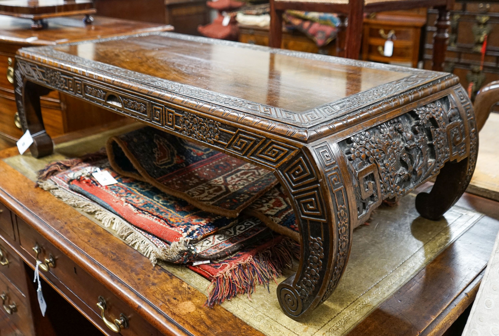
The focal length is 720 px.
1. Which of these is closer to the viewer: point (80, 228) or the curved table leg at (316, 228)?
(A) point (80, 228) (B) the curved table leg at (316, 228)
B
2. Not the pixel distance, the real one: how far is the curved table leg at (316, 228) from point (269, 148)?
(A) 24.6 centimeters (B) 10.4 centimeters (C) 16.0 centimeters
C
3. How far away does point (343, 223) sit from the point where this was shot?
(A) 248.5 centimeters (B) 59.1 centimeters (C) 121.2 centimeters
C
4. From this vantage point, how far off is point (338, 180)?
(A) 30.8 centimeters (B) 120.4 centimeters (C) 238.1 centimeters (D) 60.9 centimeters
B
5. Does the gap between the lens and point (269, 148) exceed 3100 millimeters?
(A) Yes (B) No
B
